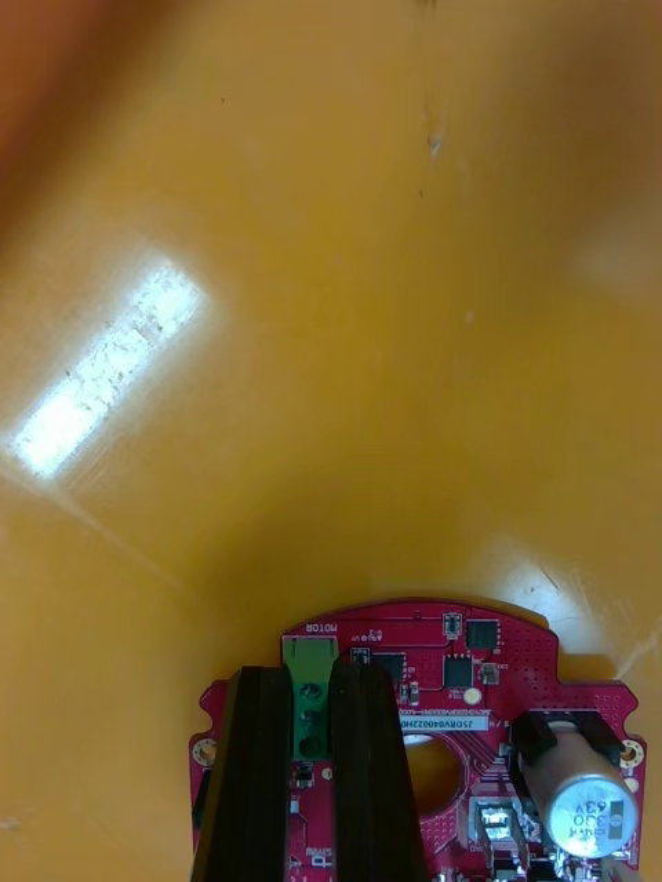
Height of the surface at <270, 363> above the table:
0.000 m
